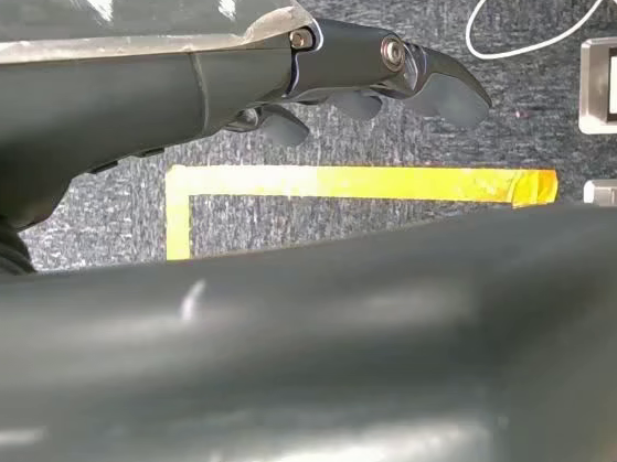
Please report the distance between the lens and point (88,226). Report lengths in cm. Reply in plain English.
Close to 80.3 centimetres.
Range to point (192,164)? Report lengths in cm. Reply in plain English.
Roughly 72.5 centimetres from the viewpoint.
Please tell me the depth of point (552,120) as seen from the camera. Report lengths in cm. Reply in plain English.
54.2 centimetres.
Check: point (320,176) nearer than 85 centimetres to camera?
Yes
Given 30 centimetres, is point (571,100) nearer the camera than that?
No
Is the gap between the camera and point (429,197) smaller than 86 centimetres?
Yes
